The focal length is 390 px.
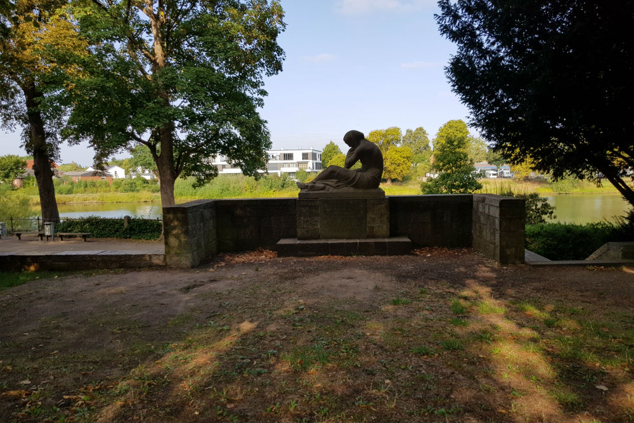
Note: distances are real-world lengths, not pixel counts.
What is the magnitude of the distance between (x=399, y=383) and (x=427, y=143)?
223 ft

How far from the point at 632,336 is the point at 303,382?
9.28ft

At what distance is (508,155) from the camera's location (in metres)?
9.20

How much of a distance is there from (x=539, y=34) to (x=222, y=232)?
24.7ft

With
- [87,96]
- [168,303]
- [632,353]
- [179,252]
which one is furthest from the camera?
[87,96]

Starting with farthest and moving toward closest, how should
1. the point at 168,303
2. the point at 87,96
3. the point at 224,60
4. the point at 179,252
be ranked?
1. the point at 224,60
2. the point at 87,96
3. the point at 179,252
4. the point at 168,303

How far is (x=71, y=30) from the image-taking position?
14.1m

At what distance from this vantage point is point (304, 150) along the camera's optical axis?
67.2 meters

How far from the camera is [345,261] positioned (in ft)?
22.1

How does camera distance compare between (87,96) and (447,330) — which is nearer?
(447,330)

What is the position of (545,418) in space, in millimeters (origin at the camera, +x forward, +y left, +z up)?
(2219, -1308, -1187)

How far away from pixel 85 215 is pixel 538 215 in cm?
2022

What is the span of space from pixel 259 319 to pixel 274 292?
103 cm

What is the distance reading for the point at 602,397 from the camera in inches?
95.0

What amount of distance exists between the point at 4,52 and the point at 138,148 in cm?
922

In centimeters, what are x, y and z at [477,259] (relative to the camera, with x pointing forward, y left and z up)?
(672, -279, -84)

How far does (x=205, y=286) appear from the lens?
5309 mm

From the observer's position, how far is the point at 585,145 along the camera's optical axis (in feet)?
25.3

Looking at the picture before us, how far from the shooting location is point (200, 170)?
1569 centimetres

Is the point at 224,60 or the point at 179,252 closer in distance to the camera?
the point at 179,252

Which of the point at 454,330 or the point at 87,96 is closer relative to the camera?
the point at 454,330

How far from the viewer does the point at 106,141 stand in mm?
13141

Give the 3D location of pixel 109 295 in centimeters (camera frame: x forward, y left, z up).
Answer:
(498, 267, -108)
